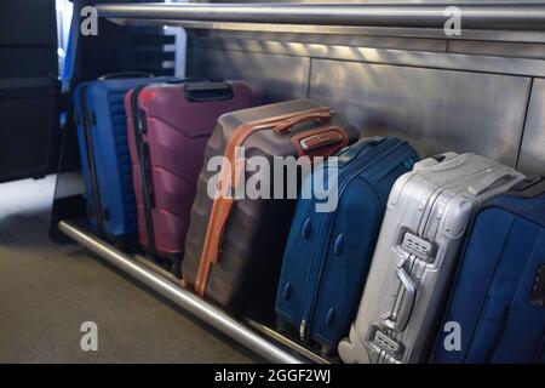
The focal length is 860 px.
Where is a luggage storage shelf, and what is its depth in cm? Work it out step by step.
Position in the image: (193, 302)
Edge pixels: (59, 224), (328, 363)
Apparent size = sqrt((328 - 59)^2 + (363 - 224)^2) = 303 px
Physical size ≈ 86.4 cm
Distance = focal length * physical size / apparent size = 860 * 86.4 / 303 = 245.2 cm
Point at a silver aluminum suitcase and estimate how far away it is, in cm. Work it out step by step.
Position in the image: (419, 255)
Edge pixels: (368, 361), (468, 155)
Apparent size = sqrt((468 - 368)^2 + (361 - 155)^2) = 229 px
Physical size ≈ 55.5 cm
Distance = focal length * physical size / apparent size = 860 * 55.5 / 229 = 208.4 cm
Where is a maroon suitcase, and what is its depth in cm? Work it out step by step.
Position in the image: (173, 155)
Edge pixels: (149, 255), (188, 80)
Apparent size = sqrt((188 - 149)^2 + (255 - 80)^2) = 179 px
Physical size ≈ 56.1 cm
Distance = focal length * physical size / apparent size = 860 * 56.1 / 179 = 269.5 cm
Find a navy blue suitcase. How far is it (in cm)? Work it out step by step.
Position in the image: (337, 241)
Edge pixels: (300, 338), (383, 137)
Apparent size = sqrt((383 - 300)^2 + (338 - 137)^2) = 217 px
Physical size ≈ 56.6 cm
Distance = focal length * physical size / apparent size = 860 * 56.6 / 217 = 224.3 cm
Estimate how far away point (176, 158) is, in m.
2.656
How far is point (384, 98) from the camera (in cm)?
271.1
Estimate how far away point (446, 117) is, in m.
2.560
